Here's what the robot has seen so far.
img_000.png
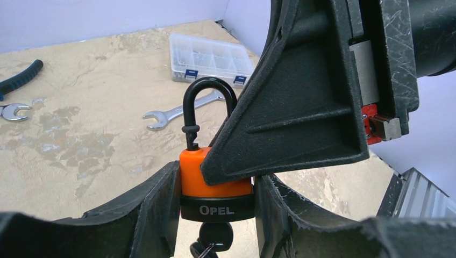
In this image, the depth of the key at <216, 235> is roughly 143 mm.
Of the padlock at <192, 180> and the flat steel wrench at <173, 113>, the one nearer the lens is the padlock.
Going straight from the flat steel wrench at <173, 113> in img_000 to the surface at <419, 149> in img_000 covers 605 mm.
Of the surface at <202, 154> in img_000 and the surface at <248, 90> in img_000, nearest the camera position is the surface at <248, 90> in img_000.
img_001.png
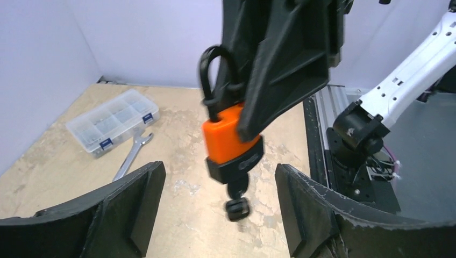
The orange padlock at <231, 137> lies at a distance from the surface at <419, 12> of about 669 mm.
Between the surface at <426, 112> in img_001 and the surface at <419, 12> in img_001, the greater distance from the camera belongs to the surface at <426, 112> in img_001.
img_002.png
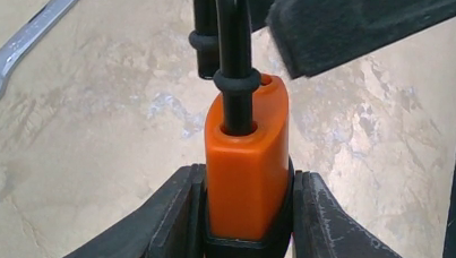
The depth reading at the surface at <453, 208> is 441 mm.
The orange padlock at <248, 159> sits 108 mm from the camera.
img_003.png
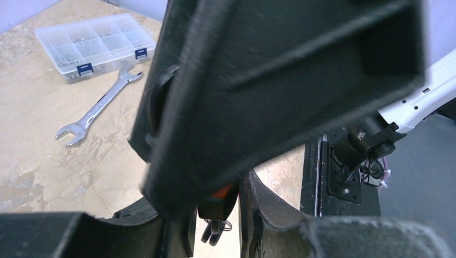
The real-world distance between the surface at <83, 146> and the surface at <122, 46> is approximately 239 mm.
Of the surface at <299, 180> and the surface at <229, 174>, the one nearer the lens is the surface at <229, 174>.
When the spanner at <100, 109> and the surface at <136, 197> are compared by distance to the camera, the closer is the surface at <136, 197>.
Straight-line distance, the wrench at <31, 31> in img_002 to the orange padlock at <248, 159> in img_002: 414 mm.
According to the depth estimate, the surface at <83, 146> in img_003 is 396 mm from the camera.
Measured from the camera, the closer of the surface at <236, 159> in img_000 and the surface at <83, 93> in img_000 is the surface at <236, 159> in img_000.
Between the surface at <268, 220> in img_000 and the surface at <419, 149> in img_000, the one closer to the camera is the surface at <268, 220> in img_000.
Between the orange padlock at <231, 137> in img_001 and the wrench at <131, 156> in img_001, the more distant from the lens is the wrench.
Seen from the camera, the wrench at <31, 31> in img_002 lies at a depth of 464 mm.
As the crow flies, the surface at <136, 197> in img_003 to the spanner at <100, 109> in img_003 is 190 mm.
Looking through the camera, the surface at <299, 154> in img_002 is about 446 mm away.
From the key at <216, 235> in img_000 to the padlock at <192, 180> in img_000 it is 40 mm.
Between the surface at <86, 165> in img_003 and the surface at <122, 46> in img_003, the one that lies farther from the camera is the surface at <122, 46> in img_003.
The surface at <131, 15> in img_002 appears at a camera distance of 499 mm.
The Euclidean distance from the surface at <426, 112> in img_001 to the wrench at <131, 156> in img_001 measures 790 mm.
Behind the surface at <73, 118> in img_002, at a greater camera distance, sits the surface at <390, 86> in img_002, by 73 mm.
